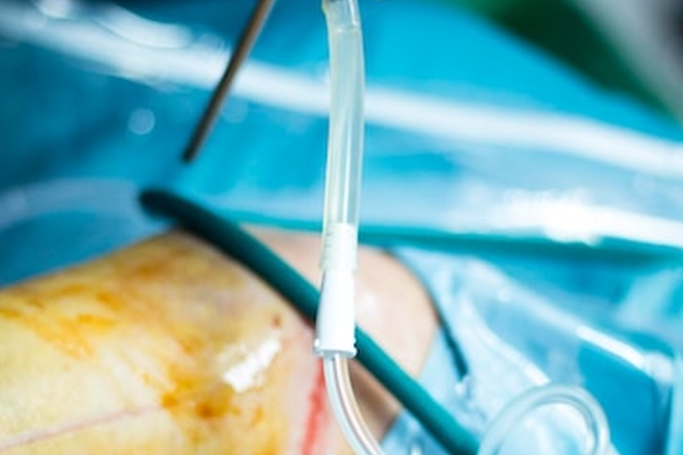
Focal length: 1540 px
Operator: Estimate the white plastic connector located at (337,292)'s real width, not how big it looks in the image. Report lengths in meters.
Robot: 0.009 meters
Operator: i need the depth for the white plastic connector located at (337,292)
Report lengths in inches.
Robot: 17.4 inches
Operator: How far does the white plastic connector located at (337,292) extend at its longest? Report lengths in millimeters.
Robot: 37 millimeters
